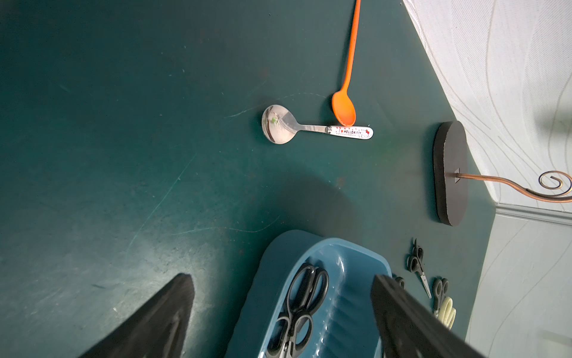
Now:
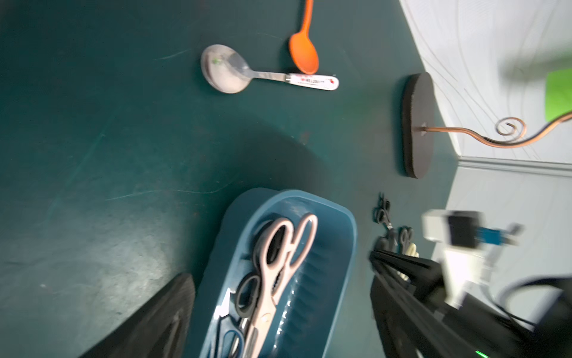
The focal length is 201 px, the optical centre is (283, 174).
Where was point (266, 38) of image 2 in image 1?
[312, 97]
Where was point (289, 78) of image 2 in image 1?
[330, 130]
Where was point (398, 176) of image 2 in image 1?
[430, 222]
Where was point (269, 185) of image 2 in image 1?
[306, 227]
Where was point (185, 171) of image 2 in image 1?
[237, 211]
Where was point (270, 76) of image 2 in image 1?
[313, 129]
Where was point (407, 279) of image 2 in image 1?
hidden
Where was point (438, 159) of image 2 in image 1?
[473, 205]
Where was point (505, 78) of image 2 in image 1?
[543, 128]
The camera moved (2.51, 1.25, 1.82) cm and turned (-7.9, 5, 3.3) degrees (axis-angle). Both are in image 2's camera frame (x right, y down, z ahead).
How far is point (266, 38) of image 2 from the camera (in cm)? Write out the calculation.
In image 1: (312, 97)
Lens distortion: small, but non-square pixels can throw off triangulation
Estimated depth: about 20.5 cm
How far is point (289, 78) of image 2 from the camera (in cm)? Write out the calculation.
In image 1: (330, 130)
Lens distortion: small, but non-square pixels can throw off triangulation
Estimated depth: about 21.8 cm
